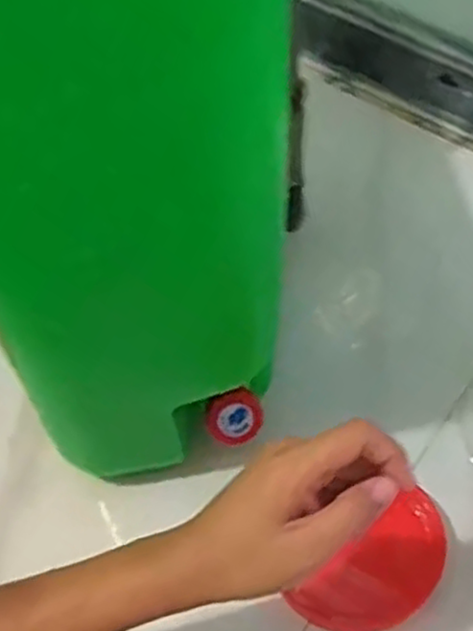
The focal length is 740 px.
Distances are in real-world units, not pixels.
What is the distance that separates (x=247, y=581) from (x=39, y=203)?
0.605 feet

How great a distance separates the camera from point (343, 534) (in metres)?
0.322

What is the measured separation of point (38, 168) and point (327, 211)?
0.410 meters

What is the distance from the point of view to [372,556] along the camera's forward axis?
19.23 inches

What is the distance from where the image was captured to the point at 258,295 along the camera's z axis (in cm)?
42.8

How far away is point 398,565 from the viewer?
1.588ft

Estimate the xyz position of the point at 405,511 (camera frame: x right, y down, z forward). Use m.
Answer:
(0.116, 0.134, 0.489)

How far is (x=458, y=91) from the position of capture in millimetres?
737

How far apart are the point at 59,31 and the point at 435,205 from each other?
0.483 metres

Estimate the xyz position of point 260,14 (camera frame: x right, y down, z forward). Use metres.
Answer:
(0.009, -0.103, 0.299)

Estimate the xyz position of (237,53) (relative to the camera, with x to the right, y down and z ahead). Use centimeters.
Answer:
(0.1, -9.1, 30.0)

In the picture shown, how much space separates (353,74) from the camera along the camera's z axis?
788 mm

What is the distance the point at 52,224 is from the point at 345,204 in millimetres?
403

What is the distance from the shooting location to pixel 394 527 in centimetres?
48.9

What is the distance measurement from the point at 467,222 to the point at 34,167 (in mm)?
464

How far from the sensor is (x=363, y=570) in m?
0.488

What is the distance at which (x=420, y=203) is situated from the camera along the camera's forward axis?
691 mm
